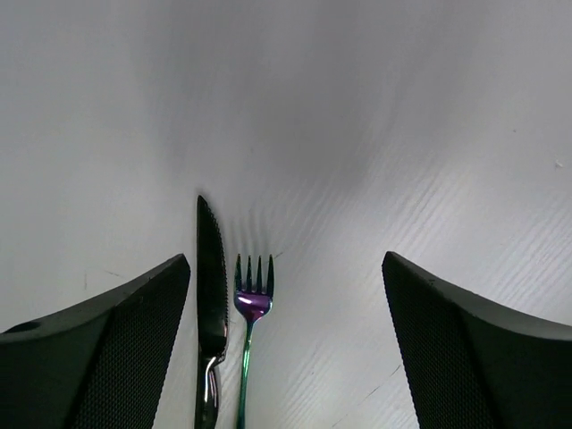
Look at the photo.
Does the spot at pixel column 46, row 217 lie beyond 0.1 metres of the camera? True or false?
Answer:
true
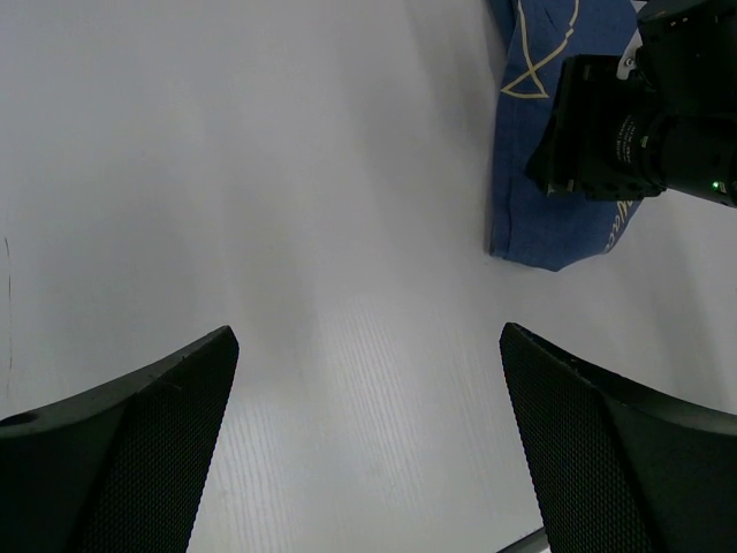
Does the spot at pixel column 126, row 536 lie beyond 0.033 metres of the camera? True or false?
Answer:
true
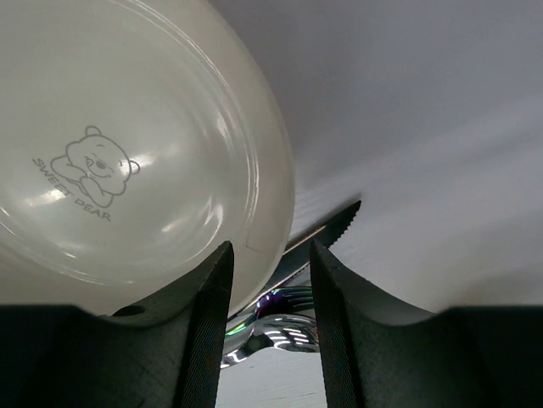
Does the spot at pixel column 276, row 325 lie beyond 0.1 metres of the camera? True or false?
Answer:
true
